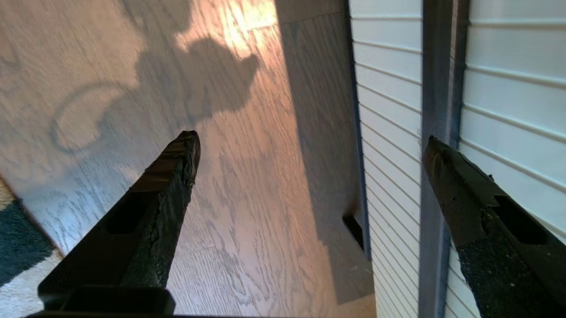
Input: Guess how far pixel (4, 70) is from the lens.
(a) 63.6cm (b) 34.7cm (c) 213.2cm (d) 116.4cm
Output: b
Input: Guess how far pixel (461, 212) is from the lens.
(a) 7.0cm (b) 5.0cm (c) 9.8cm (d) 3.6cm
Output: c
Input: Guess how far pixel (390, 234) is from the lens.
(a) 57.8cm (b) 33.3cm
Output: b
